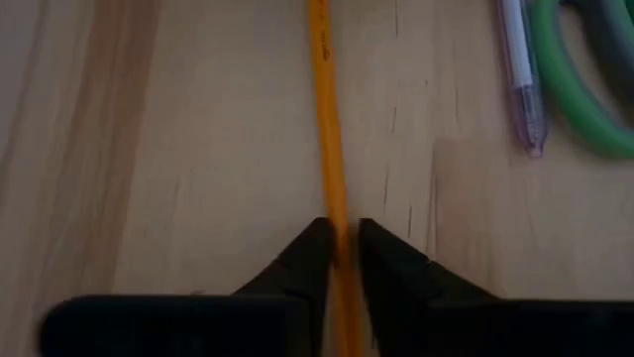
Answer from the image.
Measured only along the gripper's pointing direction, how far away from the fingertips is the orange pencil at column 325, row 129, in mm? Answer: Approximately 16 millimetres.
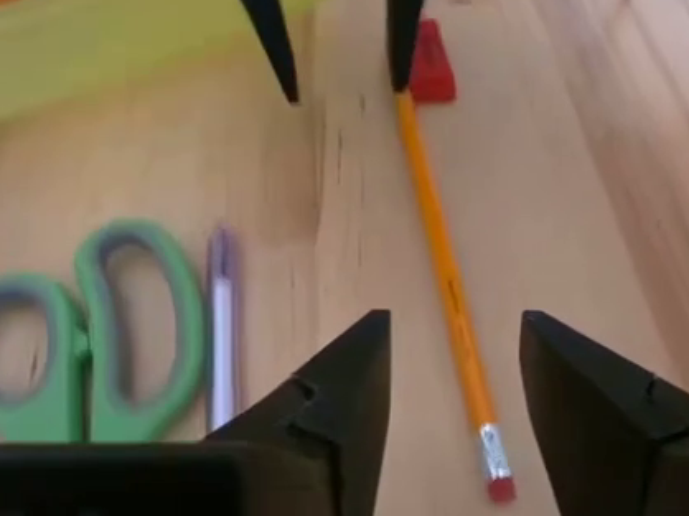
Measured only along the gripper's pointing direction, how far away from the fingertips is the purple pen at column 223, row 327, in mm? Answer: Approximately 49 millimetres.
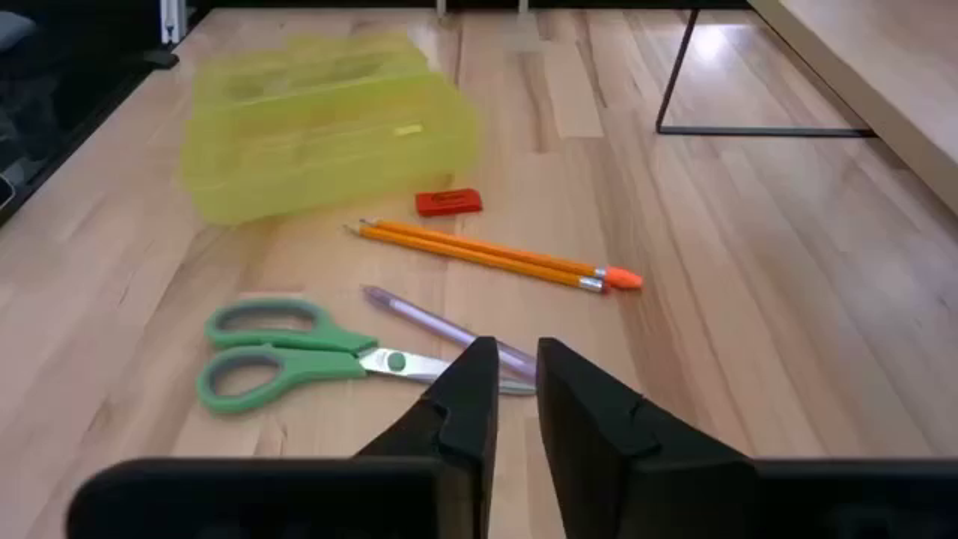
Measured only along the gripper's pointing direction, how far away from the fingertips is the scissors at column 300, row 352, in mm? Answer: Approximately 140 millimetres.
